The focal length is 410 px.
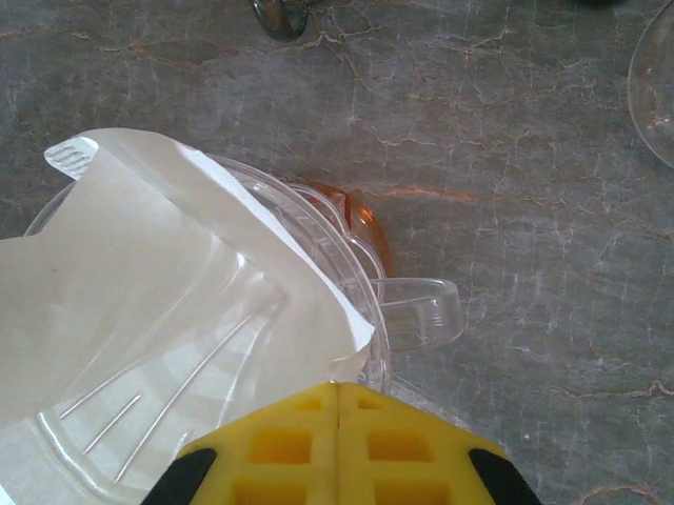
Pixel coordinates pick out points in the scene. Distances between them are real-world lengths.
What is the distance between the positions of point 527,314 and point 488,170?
0.09 meters

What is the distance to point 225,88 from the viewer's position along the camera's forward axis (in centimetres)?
26.3

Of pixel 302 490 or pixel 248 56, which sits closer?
pixel 302 490

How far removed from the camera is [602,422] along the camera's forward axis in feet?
0.82

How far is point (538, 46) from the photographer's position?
233 millimetres

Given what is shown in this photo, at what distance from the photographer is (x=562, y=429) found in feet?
0.83

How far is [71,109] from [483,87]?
10.72 inches

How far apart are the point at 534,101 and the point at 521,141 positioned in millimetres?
23

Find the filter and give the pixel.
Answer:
(137, 283)

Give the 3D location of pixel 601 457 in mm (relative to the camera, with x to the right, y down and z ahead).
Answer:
(161, 128, 251)

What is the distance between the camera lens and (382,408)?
7.7cm

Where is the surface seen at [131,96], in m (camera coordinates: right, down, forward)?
(-0.140, -0.102, 0.273)

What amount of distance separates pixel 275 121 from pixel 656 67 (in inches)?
8.62

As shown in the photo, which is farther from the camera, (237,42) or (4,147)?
(4,147)

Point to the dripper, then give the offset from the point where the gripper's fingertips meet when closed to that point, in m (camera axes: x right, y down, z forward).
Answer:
(419, 311), offset (0.049, 0.004, 0.165)

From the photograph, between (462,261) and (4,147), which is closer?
(462,261)

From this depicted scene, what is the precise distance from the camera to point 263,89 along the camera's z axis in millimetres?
259

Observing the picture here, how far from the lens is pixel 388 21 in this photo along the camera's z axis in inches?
9.60

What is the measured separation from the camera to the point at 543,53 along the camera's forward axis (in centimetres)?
23.3
